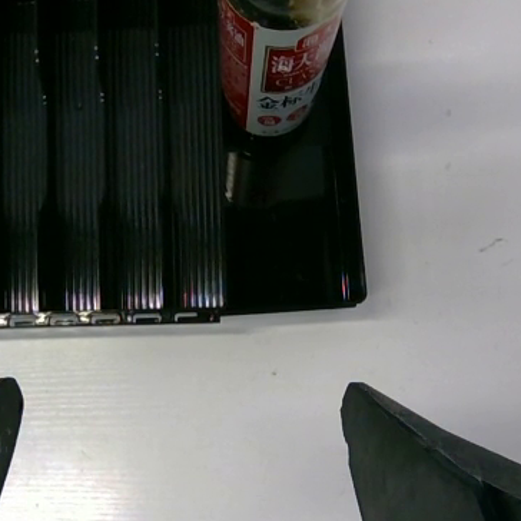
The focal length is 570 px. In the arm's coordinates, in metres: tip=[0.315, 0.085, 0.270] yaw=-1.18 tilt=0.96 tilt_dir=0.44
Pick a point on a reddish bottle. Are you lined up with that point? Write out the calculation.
Reddish bottle: pixel (278, 26)
Where the gripper would land, going straight down: (221, 379)
Offset right in the image: about 0.034 m
Offset up in the image: about 0.164 m
Image right, in the arm's axes = (cos(yaw), sin(yaw)) = (cos(-1.18), sin(-1.18)) = (0.381, -0.925)
Image up, in the arm's axes = (-sin(yaw), cos(yaw)) = (0.925, 0.381)
Move = offset right * image right + offset up * image up = 0.034 * (0.381, -0.925) + 0.164 * (0.925, 0.381) = (0.165, 0.031) m
Target = tip + move = (0.315, 0.085) + (0.165, 0.031) = (0.480, 0.116) m
Distance to move = sqrt(0.165^2 + 0.031^2) = 0.168 m
Lined up (within 0.02 m)? 0.168 >= 0.02, so no
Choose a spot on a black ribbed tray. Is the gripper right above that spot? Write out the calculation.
Black ribbed tray: pixel (88, 189)
Where the gripper would land, going straight down: (221, 379)
Offset right in the image: about -0.097 m
Offset up in the image: about 0.138 m
Image right, in the arm's axes = (cos(yaw), sin(yaw)) = (cos(-1.18), sin(-1.18)) = (0.381, -0.925)
Image up, in the arm's axes = (-sin(yaw), cos(yaw)) = (0.925, 0.381)
Move = offset right * image right + offset up * image up = -0.097 * (0.381, -0.925) + 0.138 * (0.925, 0.381) = (0.091, 0.142) m
Target = tip + move = (0.315, 0.085) + (0.091, 0.142) = (0.406, 0.227) m
Distance to move = sqrt(0.091^2 + 0.142^2) = 0.169 m
Lined up (within 0.02 m)? 0.169 >= 0.02, so no
